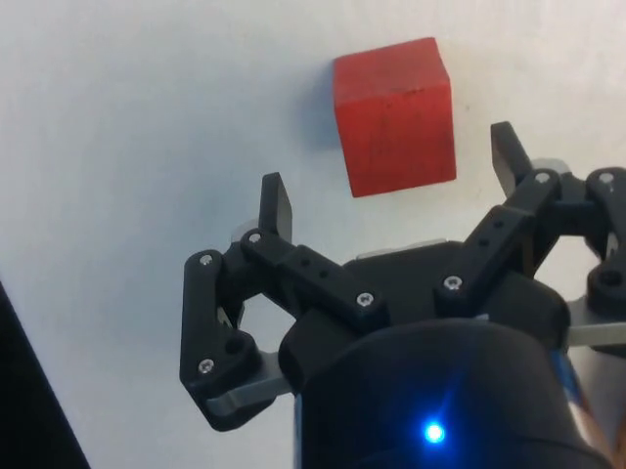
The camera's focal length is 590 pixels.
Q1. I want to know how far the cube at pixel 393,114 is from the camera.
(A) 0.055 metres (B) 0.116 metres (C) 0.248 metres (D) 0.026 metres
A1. (C)

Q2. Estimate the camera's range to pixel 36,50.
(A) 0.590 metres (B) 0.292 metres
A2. (B)

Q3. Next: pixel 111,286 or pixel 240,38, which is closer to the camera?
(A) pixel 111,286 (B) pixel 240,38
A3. (B)

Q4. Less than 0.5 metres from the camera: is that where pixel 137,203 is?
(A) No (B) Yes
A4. (B)

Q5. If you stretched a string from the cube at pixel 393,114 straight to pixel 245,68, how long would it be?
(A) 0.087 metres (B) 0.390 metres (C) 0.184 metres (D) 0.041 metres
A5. (A)

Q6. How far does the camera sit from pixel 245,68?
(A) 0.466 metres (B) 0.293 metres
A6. (B)

